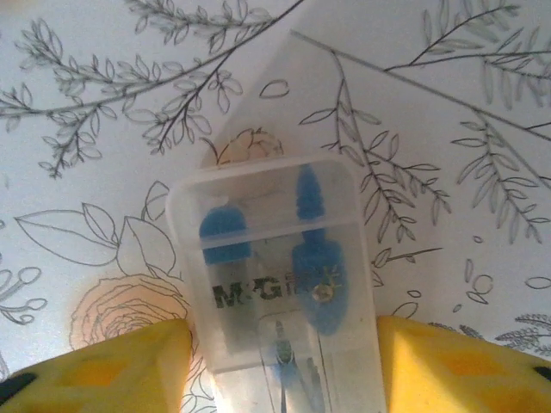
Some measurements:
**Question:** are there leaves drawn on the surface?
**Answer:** yes, there are leaves drawn all over it.

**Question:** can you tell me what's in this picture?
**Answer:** a clear plastic case with blue items inside sits between two yellow gripper fingers on a white surface printed with leafy branches and peach flowers.

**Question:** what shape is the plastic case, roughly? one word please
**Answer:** rectangular

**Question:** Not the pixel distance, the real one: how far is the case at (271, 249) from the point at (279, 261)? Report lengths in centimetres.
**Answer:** Just about 0.3 cm.

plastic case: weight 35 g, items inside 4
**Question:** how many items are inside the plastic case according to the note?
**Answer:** the note says there are 4 items inside.

